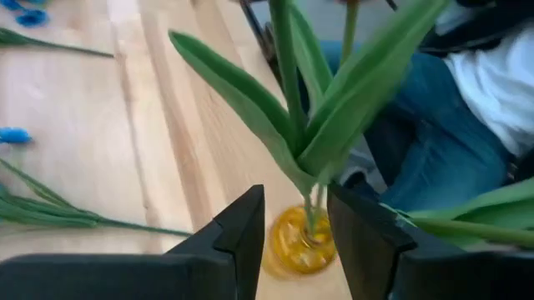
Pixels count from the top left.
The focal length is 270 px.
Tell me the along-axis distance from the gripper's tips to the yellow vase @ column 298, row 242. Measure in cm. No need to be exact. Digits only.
10

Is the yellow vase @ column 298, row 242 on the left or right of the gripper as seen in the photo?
right

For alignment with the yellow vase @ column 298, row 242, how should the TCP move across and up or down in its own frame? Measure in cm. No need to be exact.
1 to the right, 10 down

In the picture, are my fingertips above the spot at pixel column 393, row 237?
yes

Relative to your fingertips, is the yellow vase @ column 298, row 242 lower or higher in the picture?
lower

